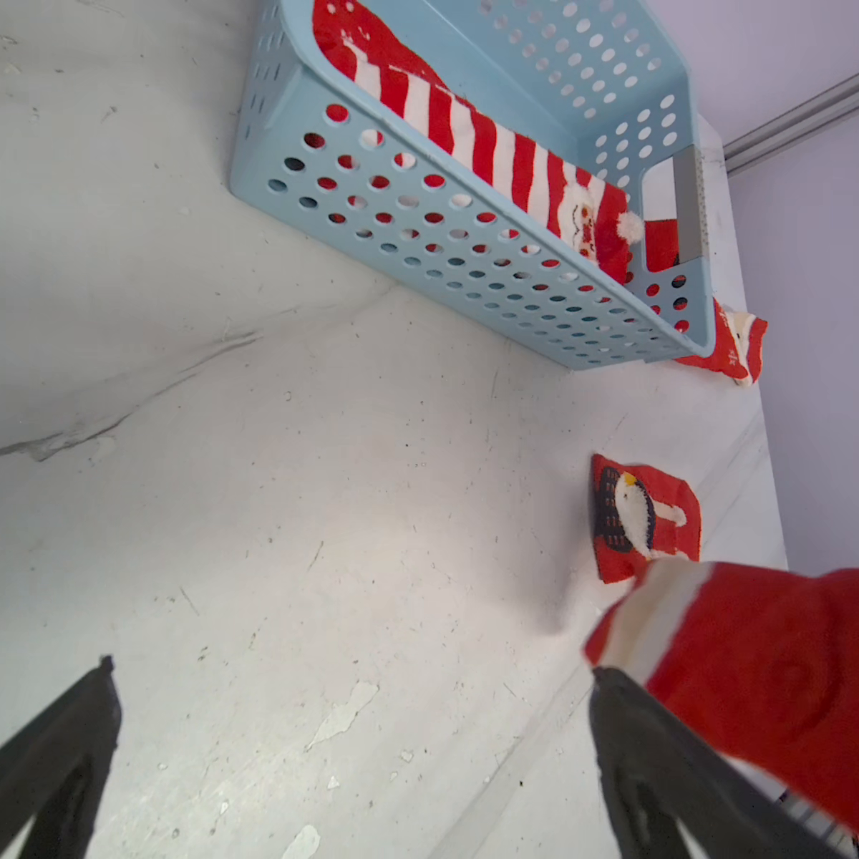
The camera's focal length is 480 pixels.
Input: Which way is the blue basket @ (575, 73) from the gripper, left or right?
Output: Right.
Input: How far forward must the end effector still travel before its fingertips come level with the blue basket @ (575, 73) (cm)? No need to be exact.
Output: Approximately 35 centimetres.
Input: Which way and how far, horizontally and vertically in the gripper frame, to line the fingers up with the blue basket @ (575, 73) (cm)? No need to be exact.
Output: Right: 15 centimetres and up: 14 centimetres.
